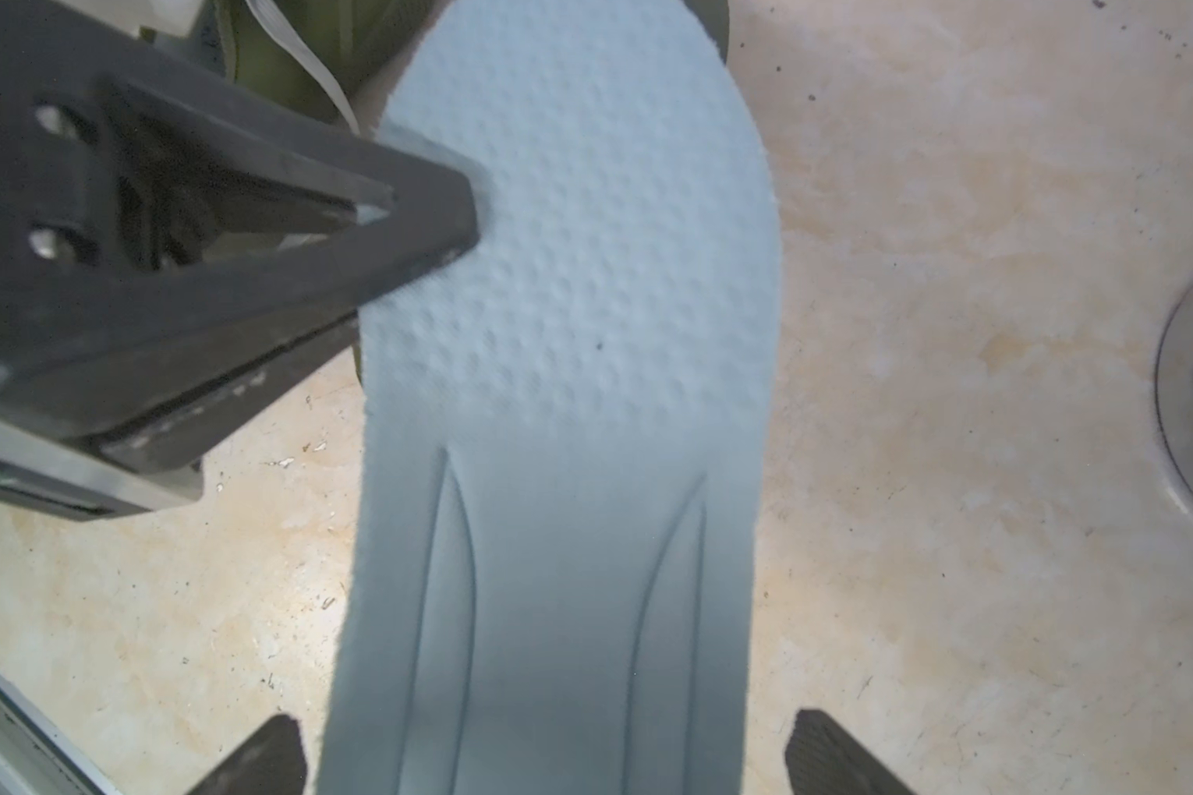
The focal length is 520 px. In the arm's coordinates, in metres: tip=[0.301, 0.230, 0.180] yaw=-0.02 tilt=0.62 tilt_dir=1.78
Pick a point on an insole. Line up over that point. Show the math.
Insole: at (523, 458)
Where the gripper would land: (606, 579)
Gap right in the picture ≈ -0.004 m
Gap up in the picture ≈ 0.043 m
Picture right, in the arm's axes = (cos(yaw), sin(yaw)) = (cos(-0.02), sin(-0.02)) = (1.000, -0.020)
Picture up, in the arm's axes = (-sin(yaw), cos(yaw)) = (0.020, 1.000)
Move = gap right * picture right + gap up * picture up = -0.004 * (1.000, -0.020) + 0.043 * (0.020, 1.000) = (-0.003, 0.043) m
New position = tip + move = (0.301, 0.230) + (-0.003, 0.043) = (0.298, 0.273) m
Length of the move = sqrt((-0.003)^2 + 0.043^2) = 0.043 m
Already lined up (within 0.02 m)? 0.043 >= 0.02, so no
